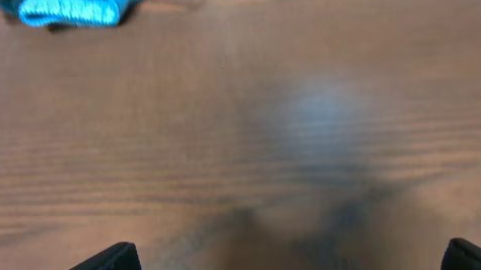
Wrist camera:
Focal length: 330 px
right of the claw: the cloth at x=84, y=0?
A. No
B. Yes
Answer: A
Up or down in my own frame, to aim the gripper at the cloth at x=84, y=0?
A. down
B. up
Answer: B
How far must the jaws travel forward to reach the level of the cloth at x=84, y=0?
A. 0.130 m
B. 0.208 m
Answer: B
